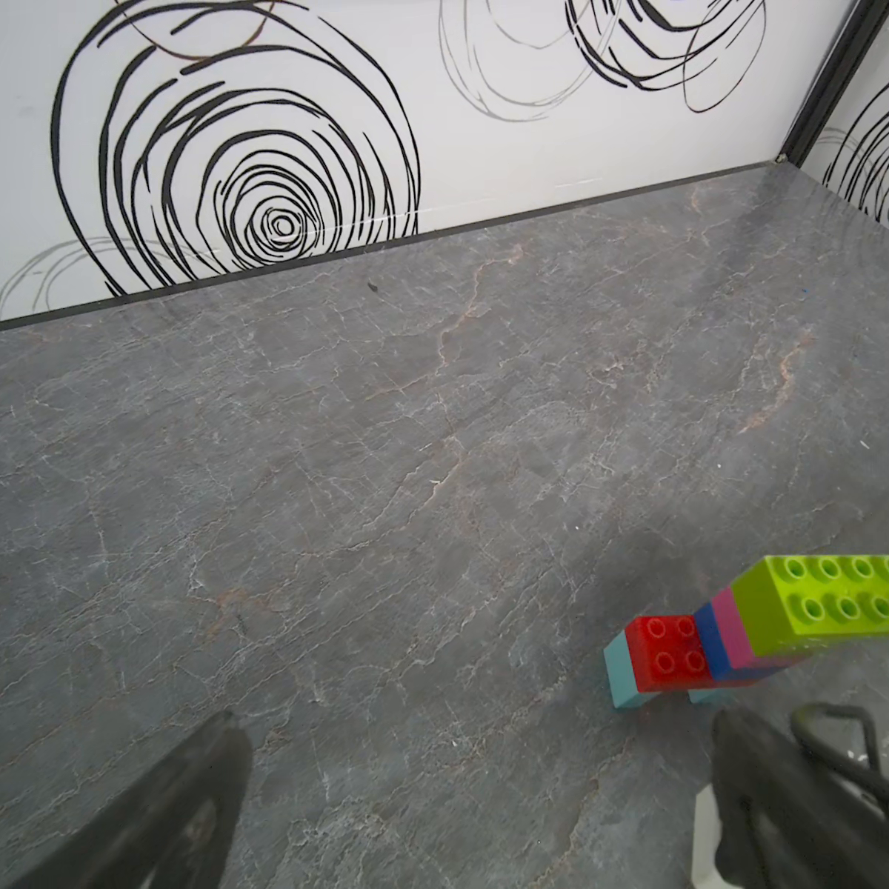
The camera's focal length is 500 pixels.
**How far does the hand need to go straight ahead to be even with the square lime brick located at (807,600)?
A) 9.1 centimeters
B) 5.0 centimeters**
A)

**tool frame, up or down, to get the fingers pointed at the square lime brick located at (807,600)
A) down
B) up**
A)

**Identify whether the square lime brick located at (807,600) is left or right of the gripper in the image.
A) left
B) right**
B)

